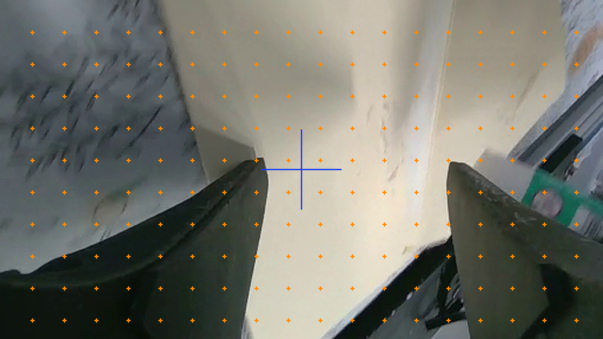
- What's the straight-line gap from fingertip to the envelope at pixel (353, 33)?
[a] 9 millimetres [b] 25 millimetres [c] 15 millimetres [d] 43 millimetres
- d
